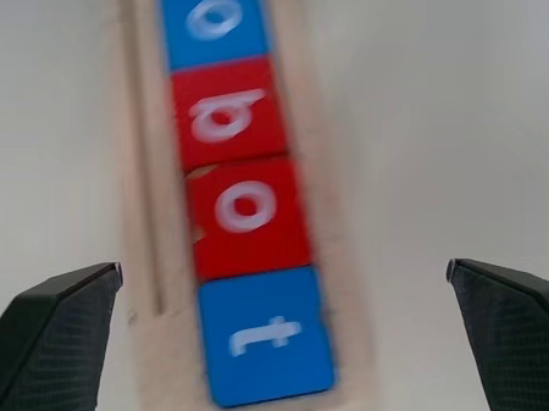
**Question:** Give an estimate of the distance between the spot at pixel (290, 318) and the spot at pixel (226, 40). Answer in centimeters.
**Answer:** 8.6 centimeters

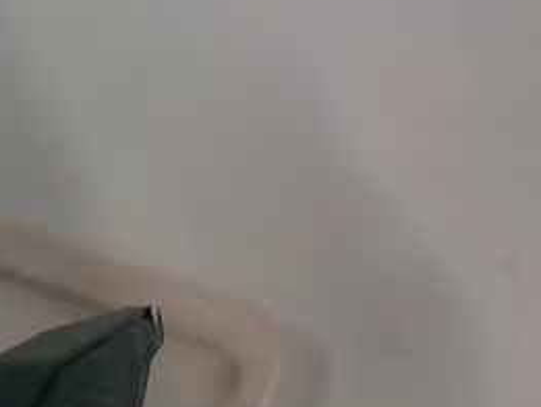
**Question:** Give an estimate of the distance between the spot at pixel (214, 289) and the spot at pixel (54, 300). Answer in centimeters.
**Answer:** 3.2 centimeters

